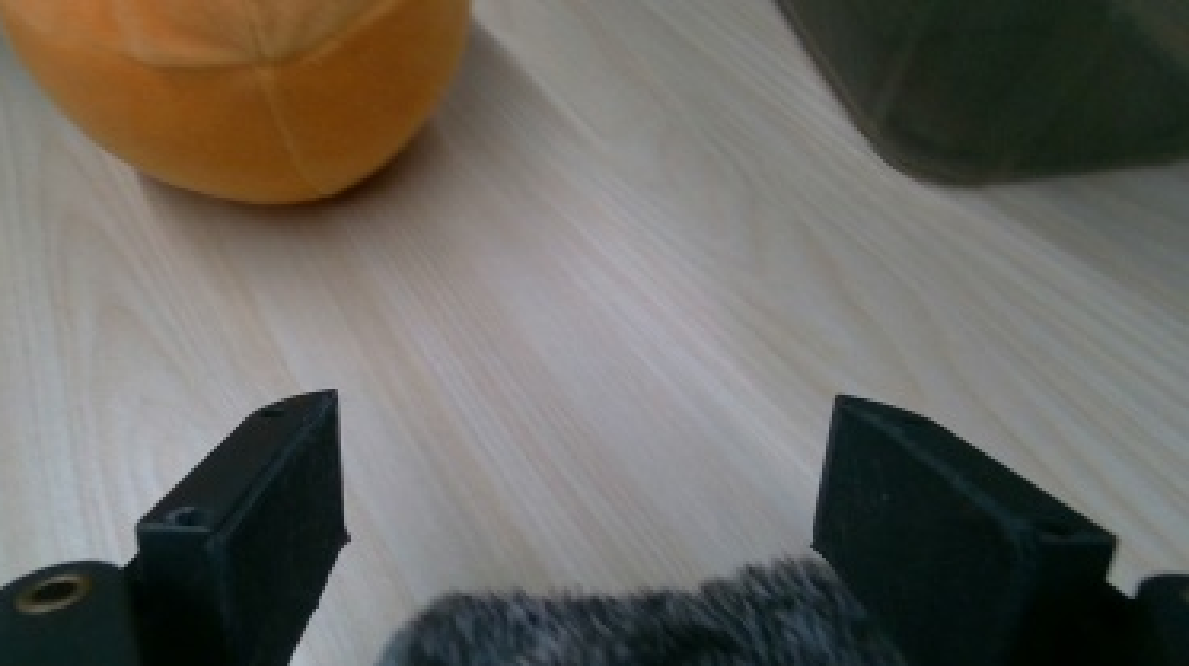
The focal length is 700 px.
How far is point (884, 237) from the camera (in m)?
0.206
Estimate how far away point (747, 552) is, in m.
0.156
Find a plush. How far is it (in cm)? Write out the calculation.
Pixel: (256, 100)
Endpoints: (55, 101), (435, 101)
Size in pixels = 435 − 55 = 380 px
Physical size ≈ 9.2 cm
Distance = focal length × physical size ÷ size in pixels = 700 × 9.2 ÷ 380 = 16.9 cm
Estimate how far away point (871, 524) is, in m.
0.087
